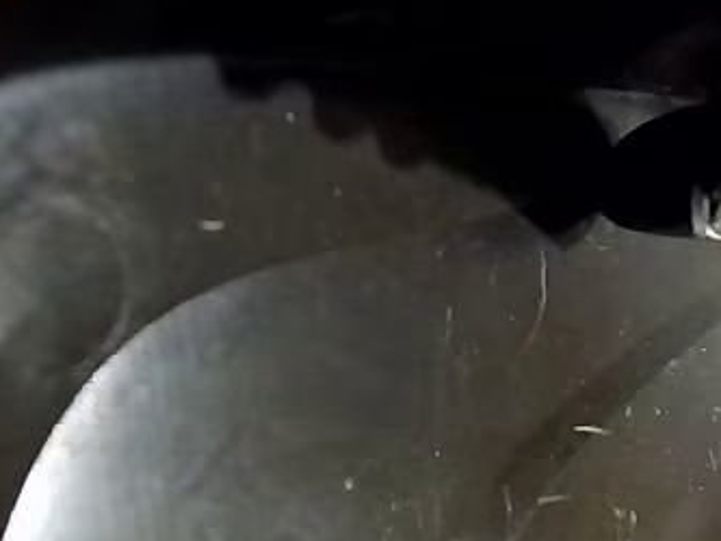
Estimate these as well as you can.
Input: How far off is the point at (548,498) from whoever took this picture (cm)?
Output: About 9.5 cm.
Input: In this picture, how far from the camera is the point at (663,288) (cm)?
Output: I'd estimate 12.0 cm.
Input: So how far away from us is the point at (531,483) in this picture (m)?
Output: Looks like 0.094 m.
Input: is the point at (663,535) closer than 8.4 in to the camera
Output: Yes
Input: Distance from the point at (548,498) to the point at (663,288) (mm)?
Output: About 50 mm.
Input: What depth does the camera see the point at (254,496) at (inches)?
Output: Depth: 2.9 in.
